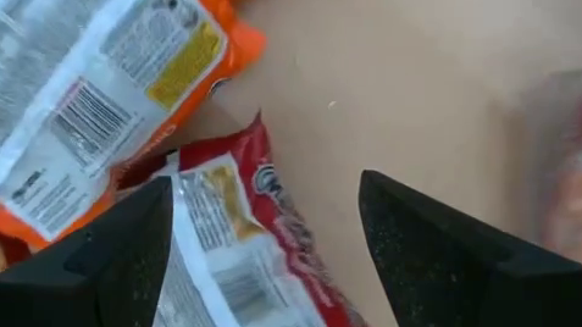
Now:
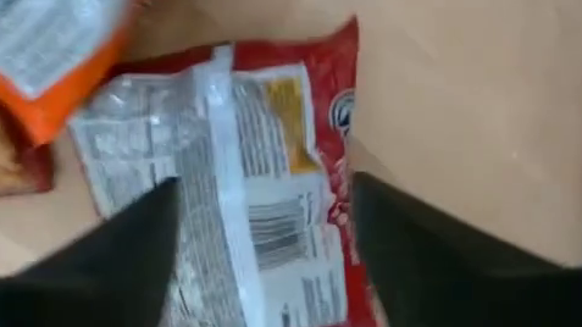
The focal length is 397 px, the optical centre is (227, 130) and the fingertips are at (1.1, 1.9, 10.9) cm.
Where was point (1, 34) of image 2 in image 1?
[28, 199]
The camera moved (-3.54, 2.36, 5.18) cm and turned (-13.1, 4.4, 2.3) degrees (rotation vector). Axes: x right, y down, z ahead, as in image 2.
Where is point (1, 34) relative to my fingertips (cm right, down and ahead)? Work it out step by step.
In image 1: (28, 199)
Lens distortion: small
Without the rotation = (28, 199) rotated by (13.1, -4.4, -2.3) degrees = (-7, 117)
Disparity in y = 117 − 34 = 83 px
Pixels from centre = 117 − 130 = -13 px
Depth = (focal length × move down − pixels from centre × move ahead) / disparity = (397 × 2.36 − (-13) × 5.18) / 83 = (936.92 − (-67.34)) / 83 = 1004.26 / 83 = 12.1 cm
Right of the camera = (x − centre x) × depth / focal length = (1 − 227) × 12.1 / 397 = -6.9 cm
Down from the camera = (y − centre y) × depth / focal length = (34 − 130) × 12.1 / 397 = -2.9 cm
From the fingertips = (right, down, depth) − fingertips = (-6.9, -2.9, 12.1) − (1.1, 1.9, 10.9) = (-8.0, -4.8, 1.2) cm
Would the fingertips close on that exact spot? no
